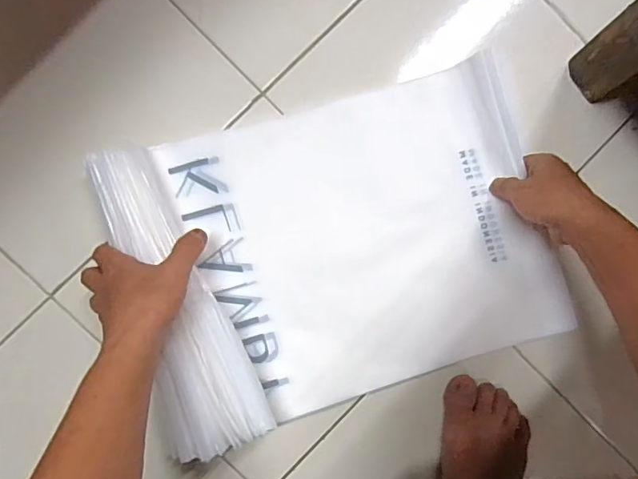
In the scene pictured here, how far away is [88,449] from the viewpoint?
12.02 inches

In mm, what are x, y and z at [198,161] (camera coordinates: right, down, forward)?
(-119, -78, 500)

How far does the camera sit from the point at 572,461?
0.471 m

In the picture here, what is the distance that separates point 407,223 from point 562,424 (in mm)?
280

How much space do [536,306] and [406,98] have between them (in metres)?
0.263

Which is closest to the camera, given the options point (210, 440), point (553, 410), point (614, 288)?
point (614, 288)

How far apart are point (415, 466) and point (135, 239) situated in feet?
1.201

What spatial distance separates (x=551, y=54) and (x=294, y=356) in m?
0.434

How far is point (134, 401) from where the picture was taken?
0.345m

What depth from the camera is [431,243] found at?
50.9cm

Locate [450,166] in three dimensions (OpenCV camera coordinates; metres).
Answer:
(0.143, -0.079, 0.503)

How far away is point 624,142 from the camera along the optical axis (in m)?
0.510

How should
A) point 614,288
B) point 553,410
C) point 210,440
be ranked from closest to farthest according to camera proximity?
point 614,288
point 210,440
point 553,410

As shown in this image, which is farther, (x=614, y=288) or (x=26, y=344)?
(x=26, y=344)

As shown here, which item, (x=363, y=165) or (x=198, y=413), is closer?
(x=198, y=413)

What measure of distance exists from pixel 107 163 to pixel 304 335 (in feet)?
0.819

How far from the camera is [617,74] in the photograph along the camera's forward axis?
1.471ft

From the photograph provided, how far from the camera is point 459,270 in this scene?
50.0cm

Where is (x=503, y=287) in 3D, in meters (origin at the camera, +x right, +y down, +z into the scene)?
(0.198, 0.051, 0.481)

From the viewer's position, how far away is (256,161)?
19.91 inches

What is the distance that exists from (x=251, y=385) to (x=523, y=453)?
0.291 metres

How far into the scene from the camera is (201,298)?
45.1cm

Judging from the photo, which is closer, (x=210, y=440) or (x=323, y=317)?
(x=210, y=440)
